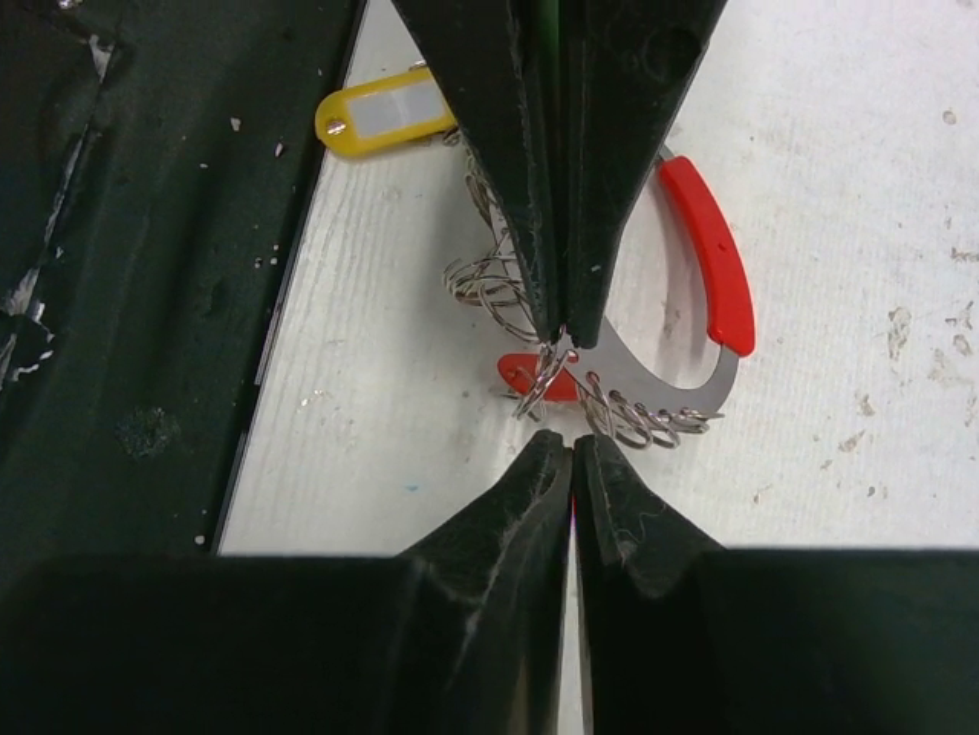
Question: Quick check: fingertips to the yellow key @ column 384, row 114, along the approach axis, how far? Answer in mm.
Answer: Roughly 125 mm ahead of the tips.

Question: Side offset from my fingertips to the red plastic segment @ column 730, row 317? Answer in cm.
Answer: 5.5 cm right, more or less.

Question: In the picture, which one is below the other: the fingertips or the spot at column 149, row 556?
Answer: The spot at column 149, row 556 appears below the fingertips in the picture.

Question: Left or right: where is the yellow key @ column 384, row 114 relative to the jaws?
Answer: The yellow key @ column 384, row 114? left.

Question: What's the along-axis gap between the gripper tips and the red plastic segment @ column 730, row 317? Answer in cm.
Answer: Looks like 8.2 cm.

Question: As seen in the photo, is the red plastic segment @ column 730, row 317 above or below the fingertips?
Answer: The red plastic segment @ column 730, row 317 appears above the fingertips in the photo.

